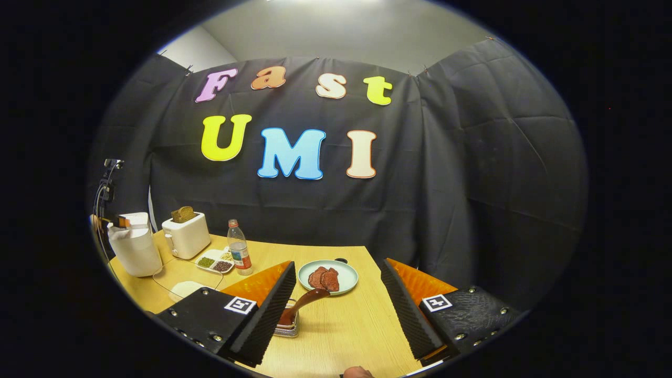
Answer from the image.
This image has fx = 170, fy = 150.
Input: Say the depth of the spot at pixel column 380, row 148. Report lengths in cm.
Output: 91.1 centimetres.
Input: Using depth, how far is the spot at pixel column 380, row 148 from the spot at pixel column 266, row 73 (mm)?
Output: 927 millimetres.
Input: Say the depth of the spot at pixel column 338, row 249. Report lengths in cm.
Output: 73.9 centimetres.
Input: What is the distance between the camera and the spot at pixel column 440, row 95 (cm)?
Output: 72.2 centimetres.
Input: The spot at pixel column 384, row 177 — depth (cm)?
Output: 91.0 centimetres.
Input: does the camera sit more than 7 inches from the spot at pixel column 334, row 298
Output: Yes.
